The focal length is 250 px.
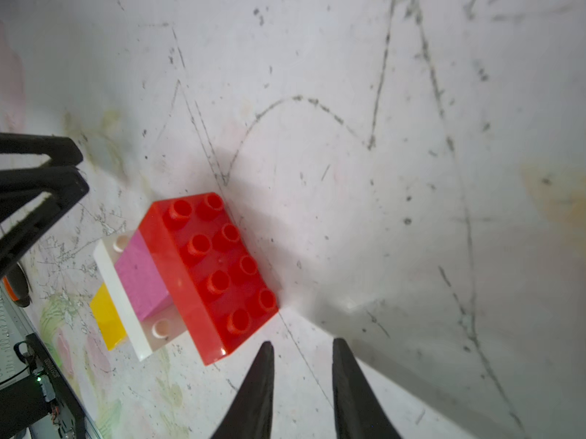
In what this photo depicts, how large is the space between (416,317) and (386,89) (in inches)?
2.79

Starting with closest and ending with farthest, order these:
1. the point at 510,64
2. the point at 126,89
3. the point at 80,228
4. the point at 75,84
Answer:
1. the point at 510,64
2. the point at 126,89
3. the point at 75,84
4. the point at 80,228

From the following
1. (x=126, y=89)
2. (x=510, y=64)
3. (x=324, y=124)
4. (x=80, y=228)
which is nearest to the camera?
(x=510, y=64)

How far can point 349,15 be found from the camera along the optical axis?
0.077 metres

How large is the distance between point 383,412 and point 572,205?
67 millimetres

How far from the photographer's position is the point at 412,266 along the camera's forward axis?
8.1 cm

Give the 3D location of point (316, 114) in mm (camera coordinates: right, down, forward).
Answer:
(9, -36, 89)

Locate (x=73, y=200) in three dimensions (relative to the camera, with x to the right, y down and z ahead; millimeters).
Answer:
(-121, -10, 138)

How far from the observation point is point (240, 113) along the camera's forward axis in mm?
109

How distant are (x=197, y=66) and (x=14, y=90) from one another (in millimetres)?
303

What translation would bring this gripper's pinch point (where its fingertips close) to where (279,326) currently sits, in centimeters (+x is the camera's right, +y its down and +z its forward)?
(-1.0, -0.1, 2.4)

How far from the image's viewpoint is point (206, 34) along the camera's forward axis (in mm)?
111

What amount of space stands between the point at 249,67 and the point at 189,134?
0.048m

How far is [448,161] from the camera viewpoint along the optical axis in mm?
70

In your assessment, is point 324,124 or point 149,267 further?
point 149,267

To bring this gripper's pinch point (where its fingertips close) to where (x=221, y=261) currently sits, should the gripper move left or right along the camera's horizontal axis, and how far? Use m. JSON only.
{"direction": "left", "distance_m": 0.034}

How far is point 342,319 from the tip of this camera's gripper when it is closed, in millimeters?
21

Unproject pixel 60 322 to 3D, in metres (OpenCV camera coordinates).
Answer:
(-0.305, 0.126, 0.335)

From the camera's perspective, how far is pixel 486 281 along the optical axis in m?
0.071

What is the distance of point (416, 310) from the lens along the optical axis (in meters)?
0.083

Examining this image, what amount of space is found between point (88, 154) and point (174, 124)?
0.117 metres

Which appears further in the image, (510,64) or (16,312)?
(16,312)

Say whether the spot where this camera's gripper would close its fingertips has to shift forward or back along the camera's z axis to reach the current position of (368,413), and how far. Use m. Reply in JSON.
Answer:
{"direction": "back", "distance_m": 0.034}

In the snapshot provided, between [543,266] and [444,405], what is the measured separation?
2.13 inches

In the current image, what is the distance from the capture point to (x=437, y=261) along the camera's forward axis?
77 millimetres

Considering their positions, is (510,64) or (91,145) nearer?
(510,64)

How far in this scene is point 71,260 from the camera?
26.6 centimetres
